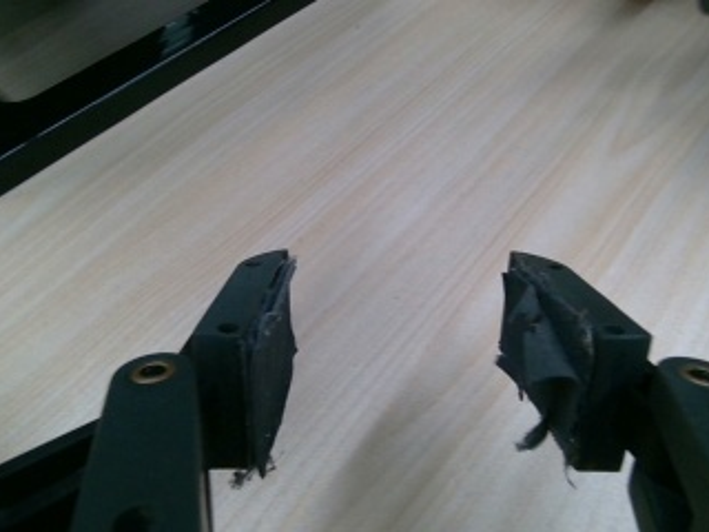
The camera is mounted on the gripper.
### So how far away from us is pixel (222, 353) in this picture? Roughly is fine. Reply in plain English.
The camera is 7 centimetres from pixel (222, 353).

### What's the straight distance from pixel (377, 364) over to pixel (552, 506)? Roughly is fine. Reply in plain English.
Straight line: 6 centimetres.

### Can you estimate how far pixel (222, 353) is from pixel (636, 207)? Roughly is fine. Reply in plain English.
About 16 centimetres apart.

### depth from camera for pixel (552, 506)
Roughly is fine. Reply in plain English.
Maybe 12 centimetres.

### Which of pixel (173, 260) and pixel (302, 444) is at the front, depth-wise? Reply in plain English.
Pixel (302, 444) is nearer.

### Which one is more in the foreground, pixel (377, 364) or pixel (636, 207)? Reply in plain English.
That's pixel (377, 364).

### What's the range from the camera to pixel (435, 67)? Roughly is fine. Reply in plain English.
Somewhere near 23 centimetres.

